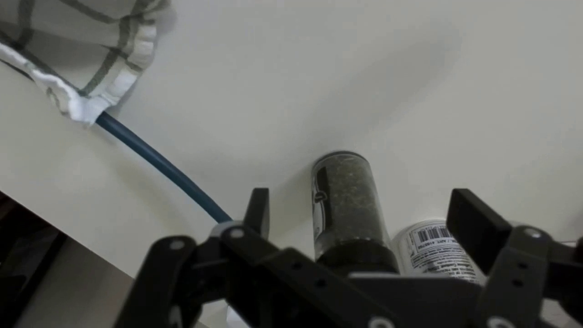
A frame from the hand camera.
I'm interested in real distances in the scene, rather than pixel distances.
| spatial distance pixel <29, 267> to pixel <102, 207> | 1349mm |
| pixel <69, 282> depth from viewpoint | 1187mm |
| pixel <59, 167> distance to camera | 248mm |
| pixel <365, 135> z-depth | 227mm |
| pixel <29, 267> observed depth | 1269mm |
| camera-to-pixel <538, 299> distance | 79mm |
| lens-to-pixel <385, 216> distance | 277mm |
